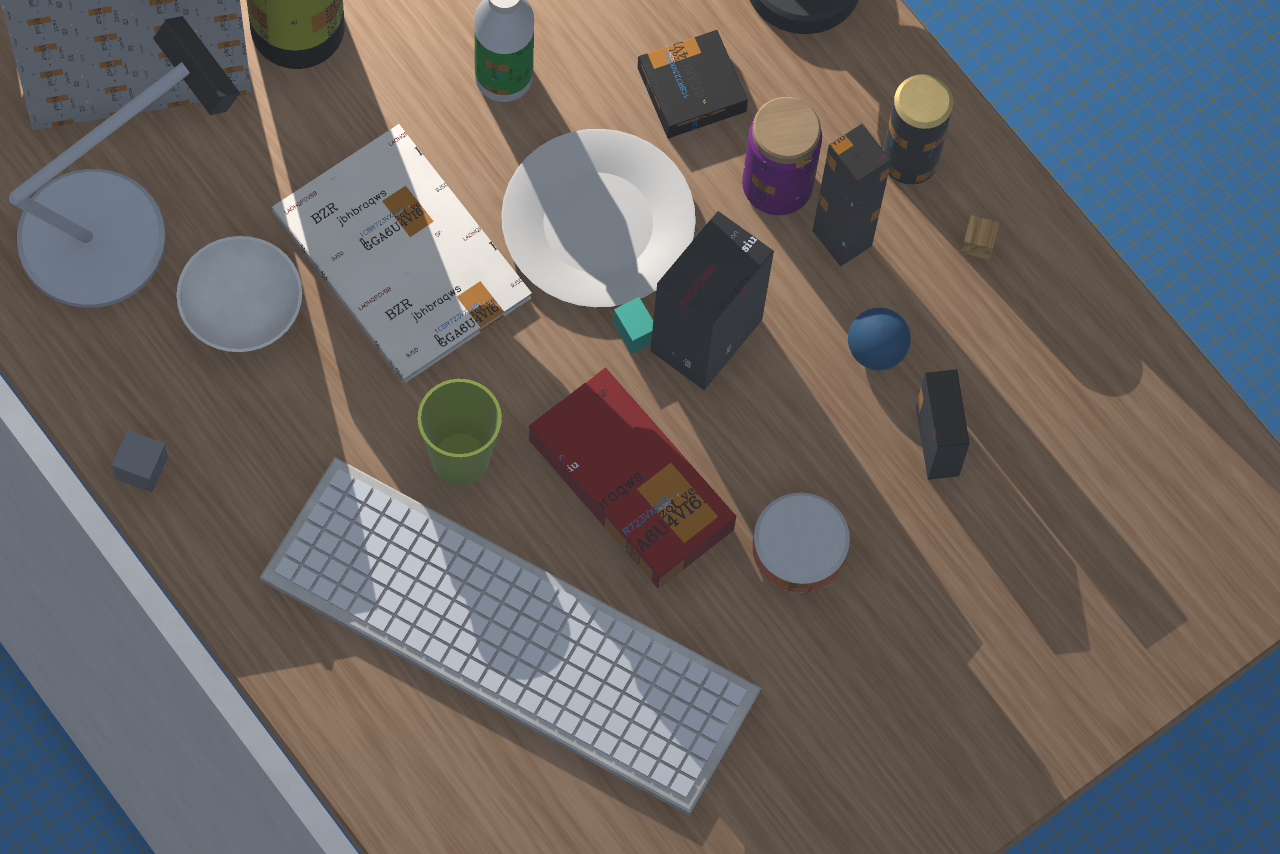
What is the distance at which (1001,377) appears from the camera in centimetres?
371.3

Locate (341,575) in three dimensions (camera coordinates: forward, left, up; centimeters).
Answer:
(360.7, 26.3, -13.1)

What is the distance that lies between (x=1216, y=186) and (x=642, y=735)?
142.9 cm

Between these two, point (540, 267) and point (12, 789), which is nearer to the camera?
point (540, 267)

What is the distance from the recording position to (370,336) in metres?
3.70

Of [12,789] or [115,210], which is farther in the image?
[12,789]

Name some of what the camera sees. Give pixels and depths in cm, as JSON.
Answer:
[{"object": "cup", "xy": [459, 429], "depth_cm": 366.4}]

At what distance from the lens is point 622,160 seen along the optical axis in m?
3.76

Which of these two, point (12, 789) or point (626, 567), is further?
point (12, 789)

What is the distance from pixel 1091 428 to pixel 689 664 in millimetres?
433

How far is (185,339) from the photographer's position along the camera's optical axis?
12.131 feet

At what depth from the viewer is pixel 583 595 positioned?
142.20 inches

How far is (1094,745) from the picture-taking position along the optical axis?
3.60m

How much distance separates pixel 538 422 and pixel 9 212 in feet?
1.74

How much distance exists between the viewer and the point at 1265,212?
4.70 meters

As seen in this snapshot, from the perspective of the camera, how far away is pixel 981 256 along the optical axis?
3750 mm

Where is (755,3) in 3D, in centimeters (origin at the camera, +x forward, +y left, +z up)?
(381.7, -10.8, 39.5)

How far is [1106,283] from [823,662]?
45.2cm
